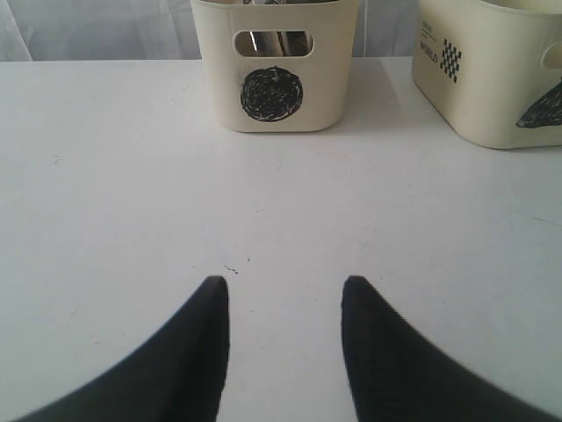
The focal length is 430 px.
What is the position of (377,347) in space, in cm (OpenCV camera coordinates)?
(1.9, 3.0, 8.5)

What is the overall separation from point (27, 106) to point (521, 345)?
602 millimetres

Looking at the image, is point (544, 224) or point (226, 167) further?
point (226, 167)

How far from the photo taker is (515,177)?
0.426 m

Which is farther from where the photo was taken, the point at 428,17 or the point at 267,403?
the point at 428,17

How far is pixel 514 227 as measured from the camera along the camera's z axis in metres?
0.368

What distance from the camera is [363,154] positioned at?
1.524 feet

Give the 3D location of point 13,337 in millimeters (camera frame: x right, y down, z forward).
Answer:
(-175, 96, 287)

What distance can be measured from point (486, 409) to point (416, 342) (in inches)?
0.88

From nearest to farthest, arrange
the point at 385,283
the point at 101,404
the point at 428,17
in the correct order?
1. the point at 101,404
2. the point at 385,283
3. the point at 428,17

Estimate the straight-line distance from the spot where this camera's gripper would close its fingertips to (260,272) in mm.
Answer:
213

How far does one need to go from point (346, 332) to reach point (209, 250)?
25.0 centimetres

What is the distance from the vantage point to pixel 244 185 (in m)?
0.423

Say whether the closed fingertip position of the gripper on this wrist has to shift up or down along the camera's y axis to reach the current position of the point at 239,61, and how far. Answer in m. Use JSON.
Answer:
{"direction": "up", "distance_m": 0.163}

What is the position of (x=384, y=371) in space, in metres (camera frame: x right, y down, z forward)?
(0.019, 0.033, 0.080)

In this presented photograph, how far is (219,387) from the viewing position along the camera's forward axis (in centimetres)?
10.6

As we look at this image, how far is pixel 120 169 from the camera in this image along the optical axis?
0.451 metres

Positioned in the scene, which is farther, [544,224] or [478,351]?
[544,224]

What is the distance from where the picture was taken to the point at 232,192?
413 mm

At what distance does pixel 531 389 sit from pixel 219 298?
0.239 metres

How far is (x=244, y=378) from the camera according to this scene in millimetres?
261

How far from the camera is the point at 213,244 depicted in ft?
1.165

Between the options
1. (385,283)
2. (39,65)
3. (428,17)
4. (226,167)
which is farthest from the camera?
(39,65)

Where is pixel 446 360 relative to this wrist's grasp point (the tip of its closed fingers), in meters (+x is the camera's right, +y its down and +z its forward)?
(0.028, -0.001, -0.041)

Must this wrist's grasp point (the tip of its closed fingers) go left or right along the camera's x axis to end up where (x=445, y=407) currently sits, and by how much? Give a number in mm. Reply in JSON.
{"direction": "right", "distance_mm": 22}

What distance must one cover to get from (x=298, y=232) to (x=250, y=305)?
84 mm

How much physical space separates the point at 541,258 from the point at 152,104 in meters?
0.471
